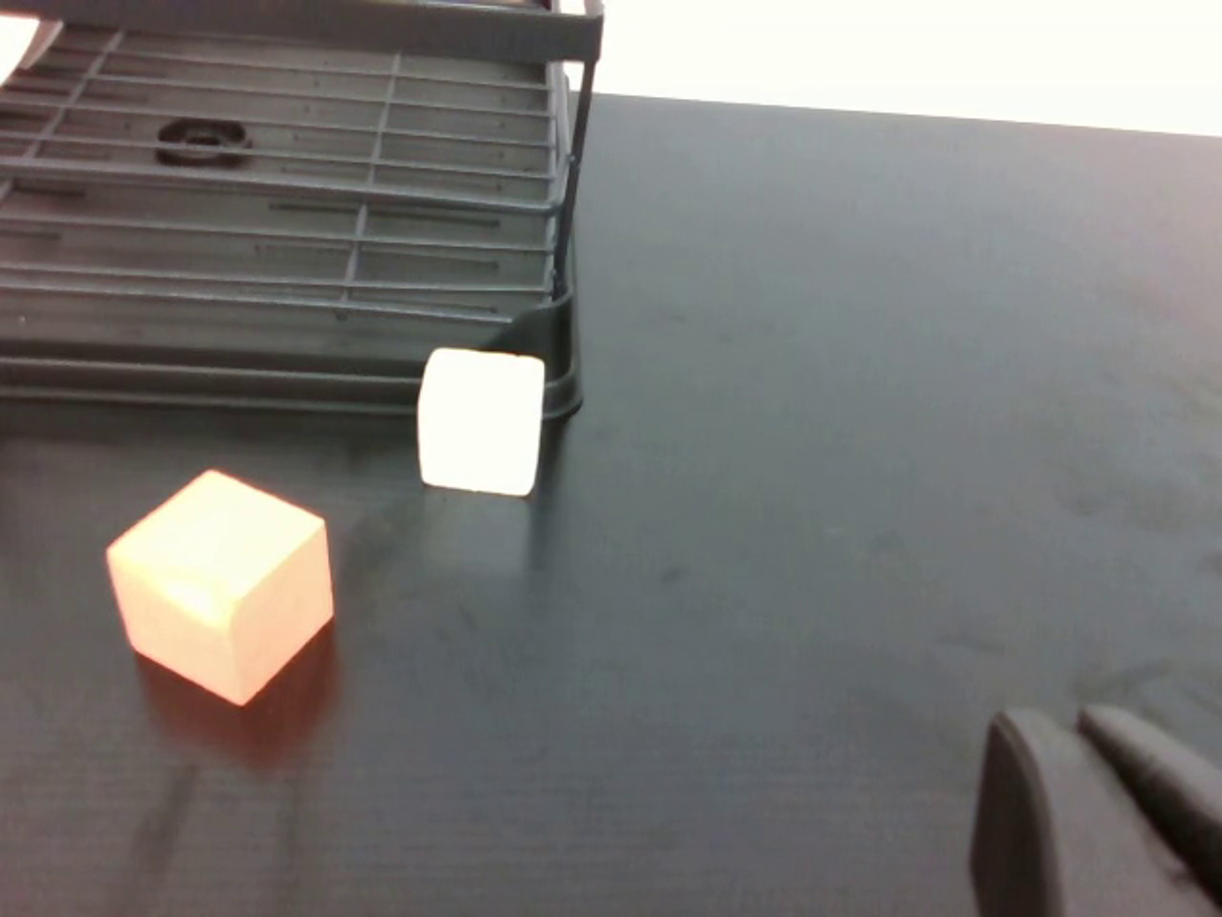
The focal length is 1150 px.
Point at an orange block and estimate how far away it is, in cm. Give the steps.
Pixel: (222, 574)
Edge pixels: (147, 655), (295, 507)
Span in pixels = sqrt((295 - 147)^2 + (655 - 507)^2) = 209 px
True span: about 5.2 cm
Depth = focal length * true span / span in pixels = 1150 * 5.2 / 209 = 28.6 cm
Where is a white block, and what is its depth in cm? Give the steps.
Pixel: (482, 400)
Edge pixels: (474, 490), (485, 351)
Span in pixels = sqrt((485 - 474)^2 + (490 - 351)^2) = 139 px
True span: about 4.3 cm
Depth = focal length * true span / span in pixels = 1150 * 4.3 / 139 = 35.6 cm
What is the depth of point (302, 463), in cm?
35.5
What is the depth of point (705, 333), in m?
0.43
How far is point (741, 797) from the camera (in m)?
0.29
